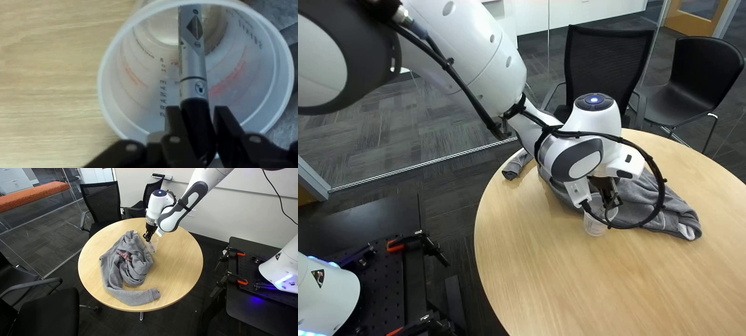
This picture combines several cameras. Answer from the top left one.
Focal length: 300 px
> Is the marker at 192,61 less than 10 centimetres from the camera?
No
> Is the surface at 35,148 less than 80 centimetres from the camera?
Yes
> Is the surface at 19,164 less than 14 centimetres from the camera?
No
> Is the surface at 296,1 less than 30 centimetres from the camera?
Yes
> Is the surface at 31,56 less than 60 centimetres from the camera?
Yes
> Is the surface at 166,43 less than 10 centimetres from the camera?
No
